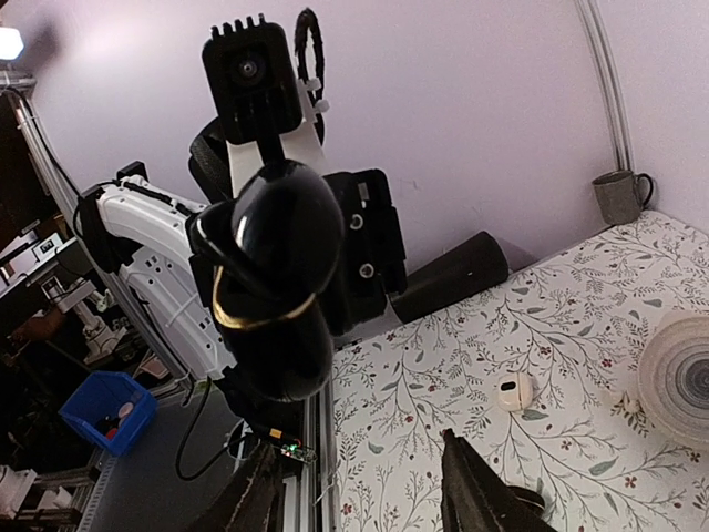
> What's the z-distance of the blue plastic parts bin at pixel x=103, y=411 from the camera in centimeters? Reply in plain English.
The blue plastic parts bin at pixel x=103, y=411 sits about 73.5 cm away.
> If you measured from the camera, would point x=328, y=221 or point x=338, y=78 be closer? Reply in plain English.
Closer: point x=328, y=221
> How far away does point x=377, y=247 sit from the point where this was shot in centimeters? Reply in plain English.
Its depth is about 17.3 cm.
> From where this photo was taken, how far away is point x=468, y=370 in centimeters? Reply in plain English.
Close to 49.7 cm.
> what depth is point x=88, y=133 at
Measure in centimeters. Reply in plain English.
It's roughly 53.6 cm from the lens.
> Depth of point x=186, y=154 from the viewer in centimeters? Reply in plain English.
57.6 cm.
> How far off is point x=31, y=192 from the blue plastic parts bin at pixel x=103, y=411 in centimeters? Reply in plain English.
~54.4 cm
